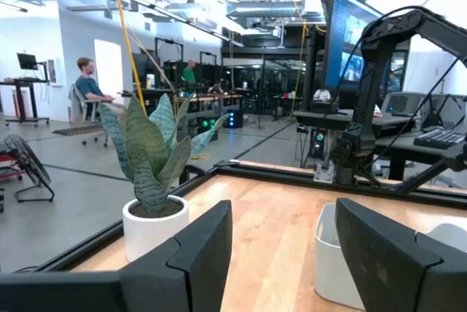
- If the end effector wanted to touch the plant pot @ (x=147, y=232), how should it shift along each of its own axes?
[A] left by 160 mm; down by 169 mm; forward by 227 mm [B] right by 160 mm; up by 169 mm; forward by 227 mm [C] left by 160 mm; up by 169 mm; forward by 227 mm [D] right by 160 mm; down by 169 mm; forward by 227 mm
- A
